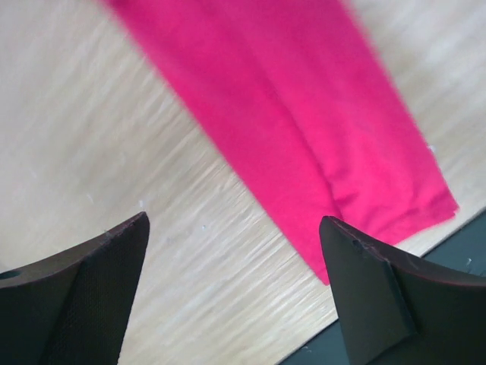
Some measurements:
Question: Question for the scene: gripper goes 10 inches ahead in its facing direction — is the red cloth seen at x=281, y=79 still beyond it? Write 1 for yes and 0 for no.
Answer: 0

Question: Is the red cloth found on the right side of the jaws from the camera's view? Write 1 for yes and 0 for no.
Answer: 1

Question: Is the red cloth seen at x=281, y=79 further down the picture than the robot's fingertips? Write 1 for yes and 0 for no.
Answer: 0

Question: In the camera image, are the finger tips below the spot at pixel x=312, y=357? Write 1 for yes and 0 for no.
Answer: 0

